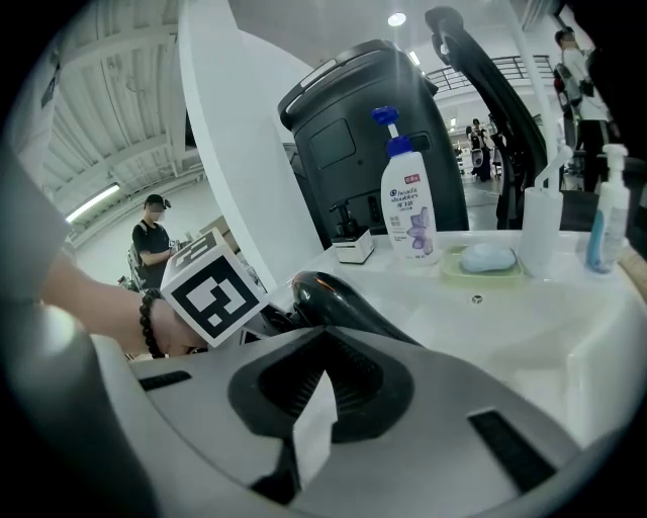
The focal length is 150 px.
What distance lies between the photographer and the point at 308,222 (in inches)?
22.74

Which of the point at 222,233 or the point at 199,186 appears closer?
the point at 222,233

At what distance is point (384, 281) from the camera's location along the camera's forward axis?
264 millimetres

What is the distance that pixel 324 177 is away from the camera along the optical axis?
53.7 cm

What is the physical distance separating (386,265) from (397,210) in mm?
116

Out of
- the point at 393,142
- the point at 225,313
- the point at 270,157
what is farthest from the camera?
the point at 270,157

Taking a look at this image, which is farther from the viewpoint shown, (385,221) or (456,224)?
(456,224)

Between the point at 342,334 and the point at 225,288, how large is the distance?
0.096 m

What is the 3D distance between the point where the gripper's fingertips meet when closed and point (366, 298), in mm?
159

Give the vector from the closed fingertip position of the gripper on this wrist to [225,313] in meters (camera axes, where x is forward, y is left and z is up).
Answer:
(0.003, 0.076, 0.005)

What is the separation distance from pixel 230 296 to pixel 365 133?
52.2 centimetres

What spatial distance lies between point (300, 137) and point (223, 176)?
0.339 meters

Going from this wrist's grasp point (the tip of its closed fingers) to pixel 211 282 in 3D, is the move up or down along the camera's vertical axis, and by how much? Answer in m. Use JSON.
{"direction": "up", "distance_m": 0.031}

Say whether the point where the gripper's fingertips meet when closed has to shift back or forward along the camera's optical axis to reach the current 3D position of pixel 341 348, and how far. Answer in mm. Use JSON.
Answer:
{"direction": "back", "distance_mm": 21}

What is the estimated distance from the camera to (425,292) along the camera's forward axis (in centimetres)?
20.8

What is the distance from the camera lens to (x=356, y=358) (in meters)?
0.073

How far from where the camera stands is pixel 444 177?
1.133ft

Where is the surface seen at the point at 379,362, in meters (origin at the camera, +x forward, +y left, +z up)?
(0.060, -0.025, -0.050)

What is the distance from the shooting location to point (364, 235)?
0.331 meters

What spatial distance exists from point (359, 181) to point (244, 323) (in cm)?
49.9

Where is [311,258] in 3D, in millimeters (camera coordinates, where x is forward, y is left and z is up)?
(593, 54, -13)

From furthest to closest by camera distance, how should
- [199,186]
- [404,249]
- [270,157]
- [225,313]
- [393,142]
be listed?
[199,186], [270,157], [404,249], [393,142], [225,313]

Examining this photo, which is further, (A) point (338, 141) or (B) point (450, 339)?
(A) point (338, 141)

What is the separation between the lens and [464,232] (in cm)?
23.6

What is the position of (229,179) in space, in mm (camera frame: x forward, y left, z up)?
(373, 276, 218)

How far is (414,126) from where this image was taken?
31.3 cm

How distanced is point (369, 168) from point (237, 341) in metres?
0.517
